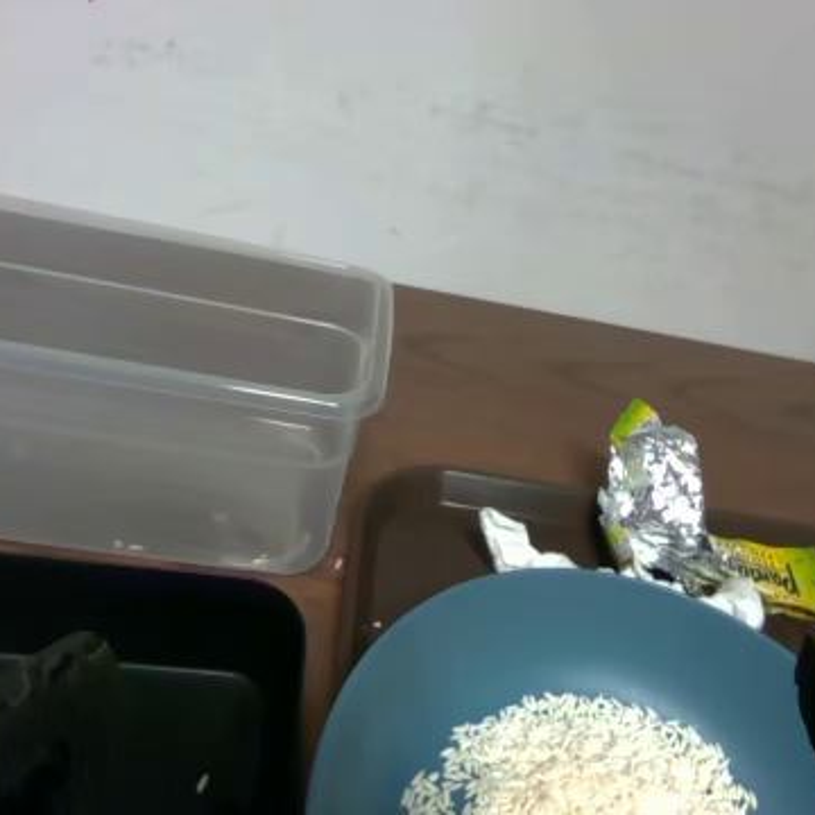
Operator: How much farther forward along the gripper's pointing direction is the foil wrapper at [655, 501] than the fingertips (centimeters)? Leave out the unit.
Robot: 23.6
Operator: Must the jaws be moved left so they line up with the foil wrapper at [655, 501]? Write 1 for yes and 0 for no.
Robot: 0
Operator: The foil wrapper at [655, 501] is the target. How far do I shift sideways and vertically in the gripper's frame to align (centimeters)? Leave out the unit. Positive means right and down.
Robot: 9.8, 12.9
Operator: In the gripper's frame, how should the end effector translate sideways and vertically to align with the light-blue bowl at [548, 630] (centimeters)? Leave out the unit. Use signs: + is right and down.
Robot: 3.6, 13.2
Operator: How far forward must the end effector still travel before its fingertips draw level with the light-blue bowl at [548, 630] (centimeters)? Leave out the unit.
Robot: 15.0
